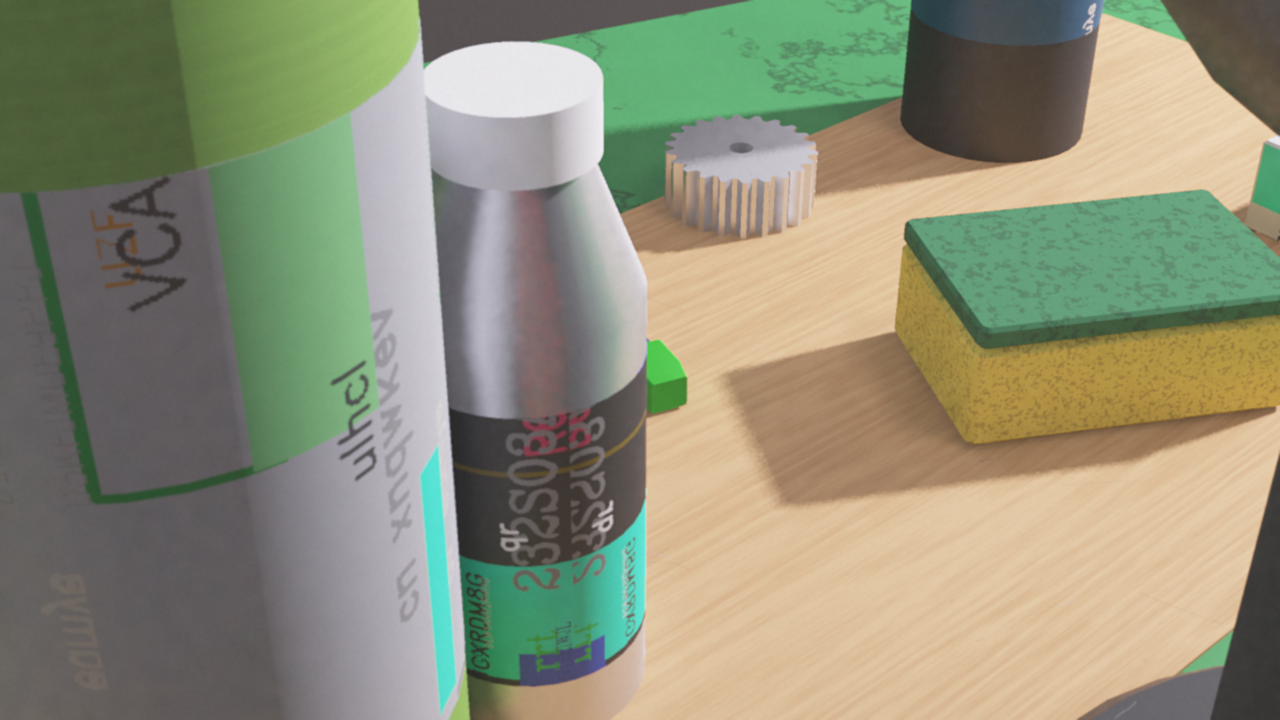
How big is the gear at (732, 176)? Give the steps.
Physical size ~ 4.4 cm
Edges: (665, 176), (815, 176)
Size in the image = 815 - 665 = 150 px
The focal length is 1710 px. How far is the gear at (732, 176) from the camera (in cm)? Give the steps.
Distance from the camera = focal length * physical size / size in the image = 1710 * 4.4 / 150 = 50.2 cm
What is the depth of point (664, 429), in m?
0.421
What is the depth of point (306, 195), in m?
0.210
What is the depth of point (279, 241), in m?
0.209
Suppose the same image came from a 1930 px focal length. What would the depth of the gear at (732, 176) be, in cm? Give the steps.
Distance from the camera = focal length * physical size / size in the image = 1930 * 4.4 / 150 = 56.6 cm
